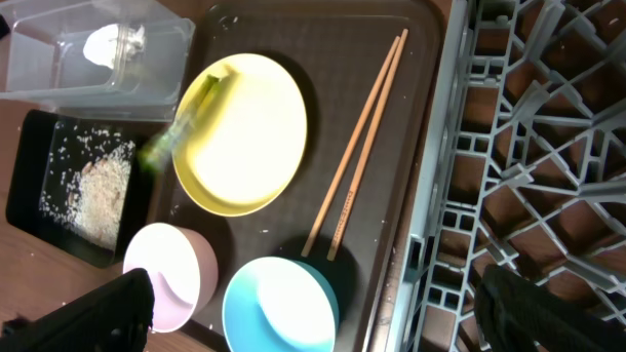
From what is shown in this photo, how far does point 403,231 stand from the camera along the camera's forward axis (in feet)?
1.021

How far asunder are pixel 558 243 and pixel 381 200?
0.142 meters

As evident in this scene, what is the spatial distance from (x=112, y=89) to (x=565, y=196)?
433mm

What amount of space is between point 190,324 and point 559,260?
38.9 centimetres

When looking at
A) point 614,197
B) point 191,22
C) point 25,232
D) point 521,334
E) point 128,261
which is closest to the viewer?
point 521,334

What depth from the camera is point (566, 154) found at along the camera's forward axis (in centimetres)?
25.9

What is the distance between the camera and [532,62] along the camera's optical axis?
0.888ft

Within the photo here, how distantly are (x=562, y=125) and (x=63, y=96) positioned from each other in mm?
518

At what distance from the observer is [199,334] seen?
0.396 meters

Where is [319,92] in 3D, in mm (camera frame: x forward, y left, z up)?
(356, -7, 89)

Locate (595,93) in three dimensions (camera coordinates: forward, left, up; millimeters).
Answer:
(256, -218, 63)

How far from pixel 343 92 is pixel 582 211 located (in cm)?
22.8

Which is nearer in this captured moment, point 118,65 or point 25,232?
point 118,65

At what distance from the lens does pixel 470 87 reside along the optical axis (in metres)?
0.294

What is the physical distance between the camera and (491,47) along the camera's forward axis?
0.286 metres

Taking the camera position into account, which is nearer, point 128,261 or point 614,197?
point 614,197

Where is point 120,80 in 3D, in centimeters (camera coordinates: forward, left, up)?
(34.0, 20.0, 9.9)

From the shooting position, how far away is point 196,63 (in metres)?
0.427

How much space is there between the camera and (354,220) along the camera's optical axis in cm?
33.1

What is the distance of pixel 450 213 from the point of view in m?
0.289

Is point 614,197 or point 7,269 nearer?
point 614,197

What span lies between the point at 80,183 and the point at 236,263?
311mm

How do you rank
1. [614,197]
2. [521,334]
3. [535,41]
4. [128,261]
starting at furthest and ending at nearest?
[128,261], [535,41], [614,197], [521,334]
